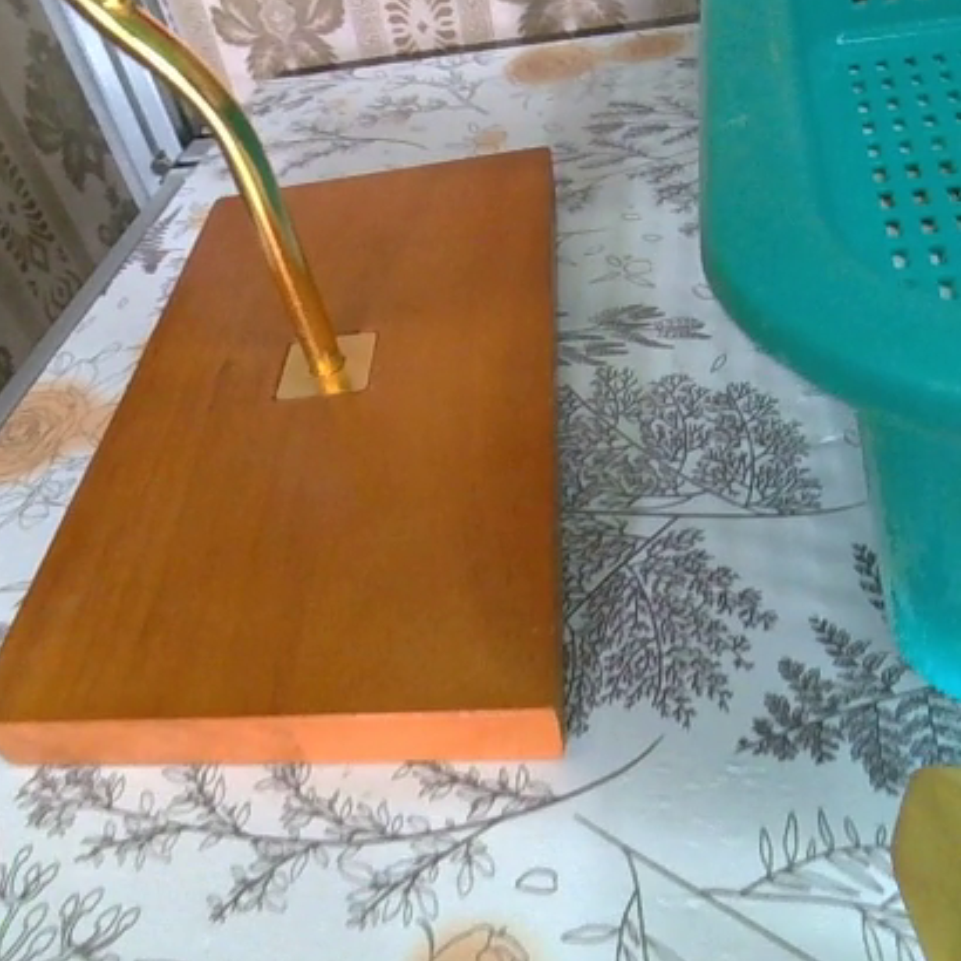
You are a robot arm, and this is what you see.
**Where is the orange wooden board seen at (308, 512) left-right relative to the gripper fingers, and how far? Give it in cm. Use a full sentence.**
The sideways correction needed to align the end effector with the orange wooden board seen at (308, 512) is 2.7 centimetres left.

